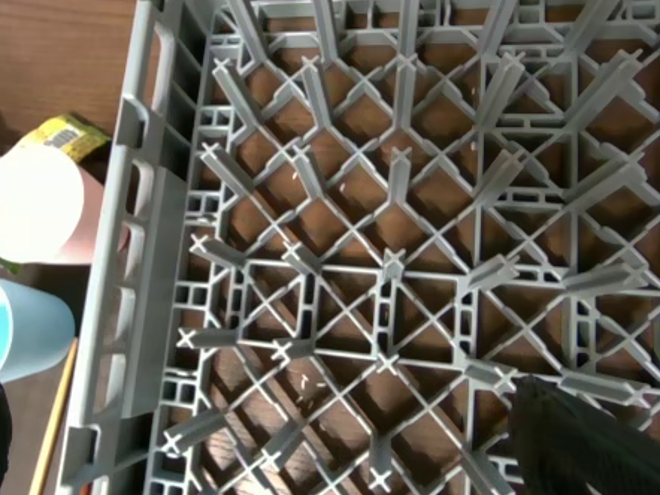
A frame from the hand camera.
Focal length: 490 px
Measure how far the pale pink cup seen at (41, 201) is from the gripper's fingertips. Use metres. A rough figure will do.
about 0.26 m
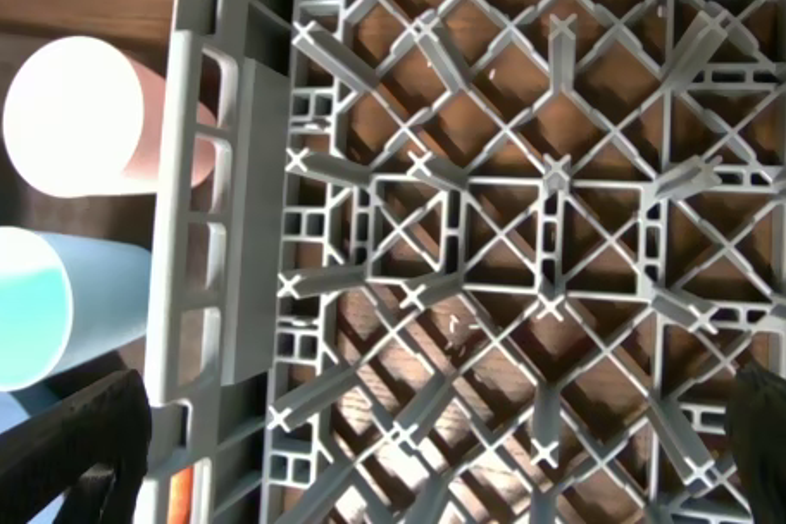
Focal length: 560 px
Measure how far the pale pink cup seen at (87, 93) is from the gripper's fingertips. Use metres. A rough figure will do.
about 0.25 m
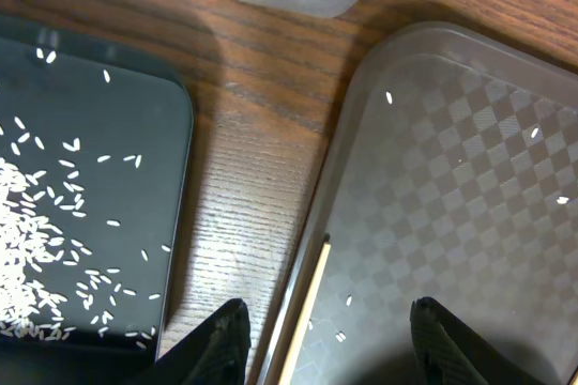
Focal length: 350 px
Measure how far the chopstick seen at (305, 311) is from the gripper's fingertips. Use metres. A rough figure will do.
about 0.14 m
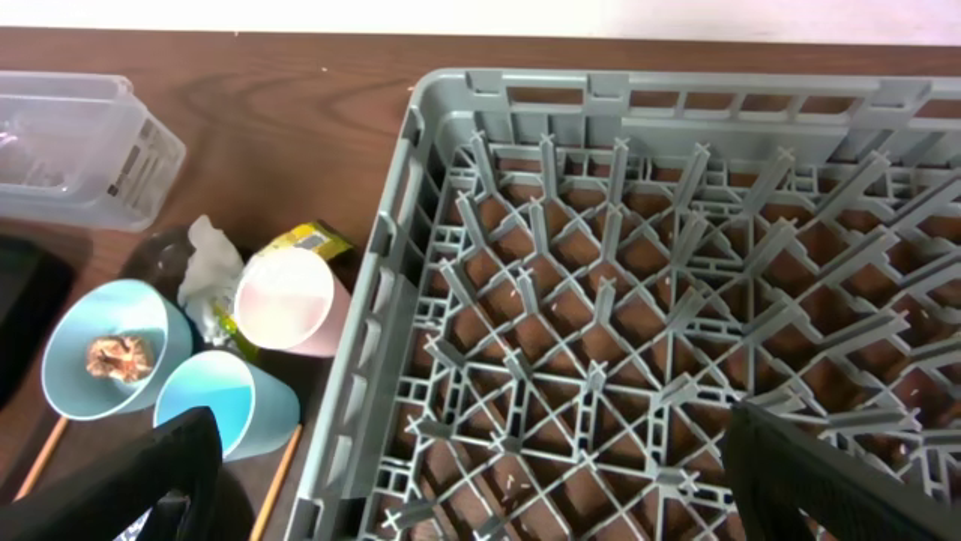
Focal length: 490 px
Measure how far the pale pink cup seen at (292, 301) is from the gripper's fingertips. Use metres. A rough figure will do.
about 0.29 m
